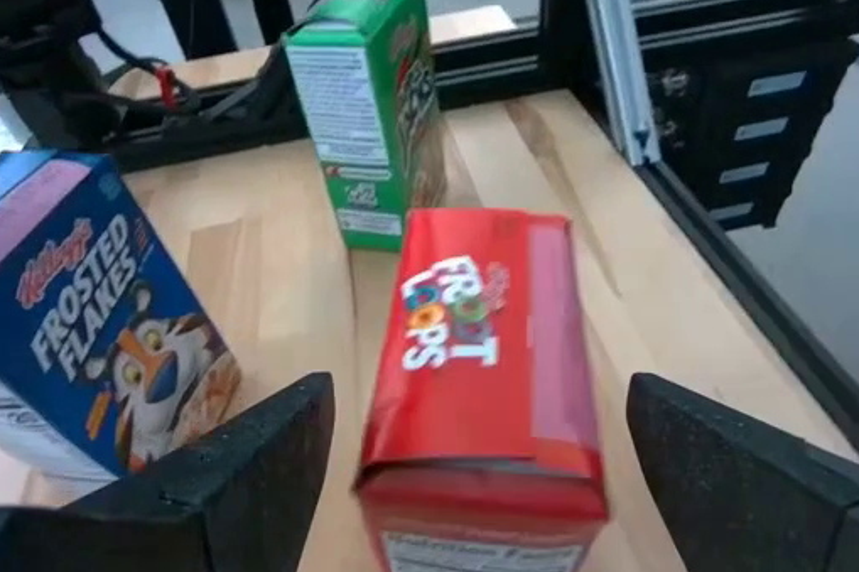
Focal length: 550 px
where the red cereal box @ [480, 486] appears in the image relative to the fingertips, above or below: Below
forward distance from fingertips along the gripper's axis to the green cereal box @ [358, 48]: 14.5 cm
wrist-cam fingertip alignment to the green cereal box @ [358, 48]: Left by 4.1 cm / up by 7.6 cm
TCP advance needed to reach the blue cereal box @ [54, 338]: 4.8 cm
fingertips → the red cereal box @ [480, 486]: 2.5 cm
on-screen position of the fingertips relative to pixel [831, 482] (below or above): Above
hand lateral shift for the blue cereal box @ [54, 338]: Left by 12.0 cm
